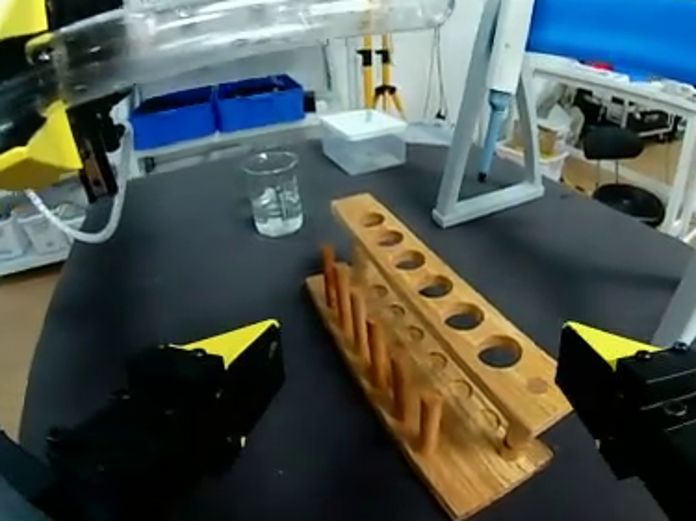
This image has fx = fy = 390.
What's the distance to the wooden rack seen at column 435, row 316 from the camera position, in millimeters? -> 201 mm
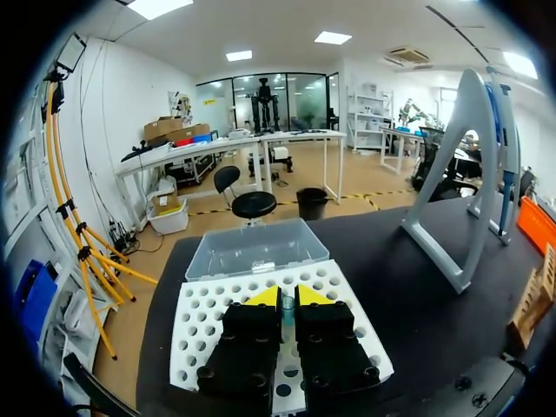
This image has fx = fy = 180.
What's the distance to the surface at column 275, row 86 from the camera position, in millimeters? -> 4408 mm
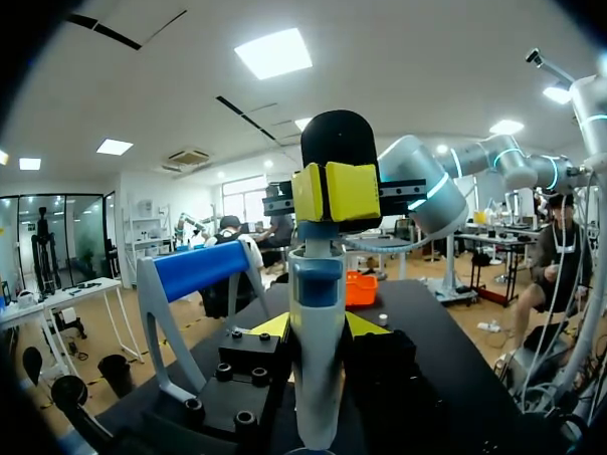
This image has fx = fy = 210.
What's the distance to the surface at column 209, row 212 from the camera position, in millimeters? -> 6146 mm
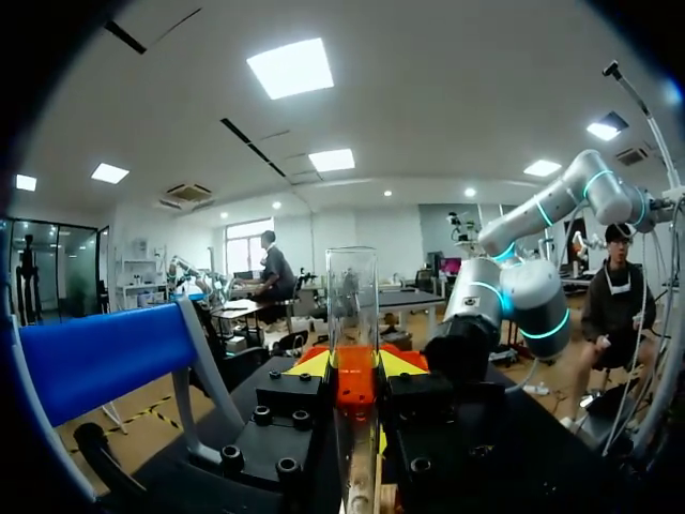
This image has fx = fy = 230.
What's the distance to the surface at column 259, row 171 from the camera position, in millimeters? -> 3082 mm
